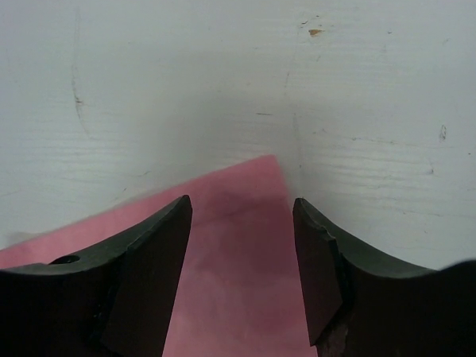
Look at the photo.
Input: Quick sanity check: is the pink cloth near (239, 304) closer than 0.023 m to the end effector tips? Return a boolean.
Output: False
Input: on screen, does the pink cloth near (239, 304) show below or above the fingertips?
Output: Below
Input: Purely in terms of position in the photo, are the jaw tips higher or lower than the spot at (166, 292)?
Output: Higher
